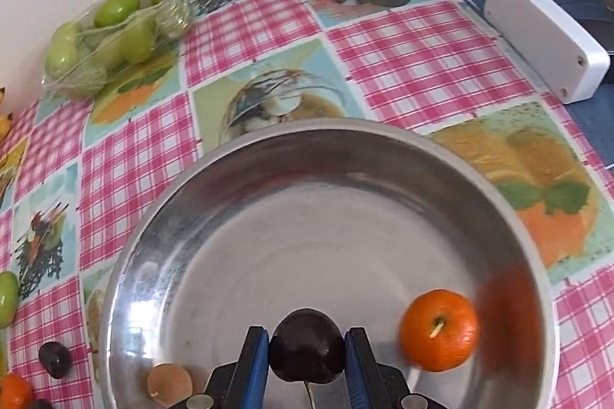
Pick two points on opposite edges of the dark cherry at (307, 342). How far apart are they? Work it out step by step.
Real span ~ 2.6 cm
Endpoints: (305, 381), (310, 309)
Span in the image = sqrt((310 - 305)**2 + (381 - 309)**2) = 72 px
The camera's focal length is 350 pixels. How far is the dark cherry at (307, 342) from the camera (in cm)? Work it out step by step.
Distance from the camera = focal length * real span / span in the image = 350 * 2.6 / 72 = 12.6 cm
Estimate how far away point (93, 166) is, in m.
0.27
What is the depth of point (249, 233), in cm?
20.8
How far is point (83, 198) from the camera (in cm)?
26.4
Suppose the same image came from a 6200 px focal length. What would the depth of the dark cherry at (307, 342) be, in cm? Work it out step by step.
Distance from the camera = focal length * real span / span in the image = 6200 * 2.6 / 72 = 223.9 cm
